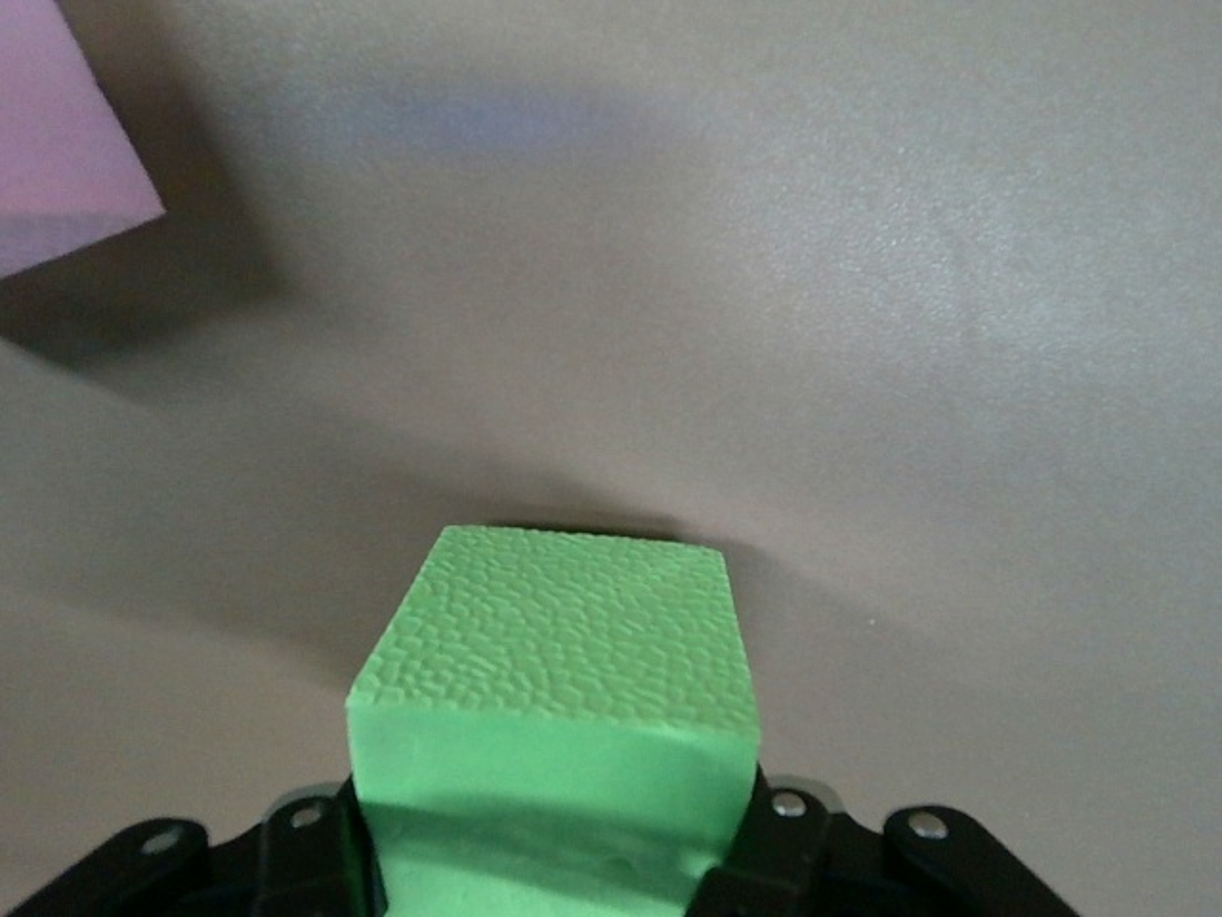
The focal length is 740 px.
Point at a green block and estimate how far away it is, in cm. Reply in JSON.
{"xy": [554, 721], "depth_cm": 10.6}
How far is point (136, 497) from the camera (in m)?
0.178
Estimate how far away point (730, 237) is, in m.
0.154
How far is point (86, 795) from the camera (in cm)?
21.1
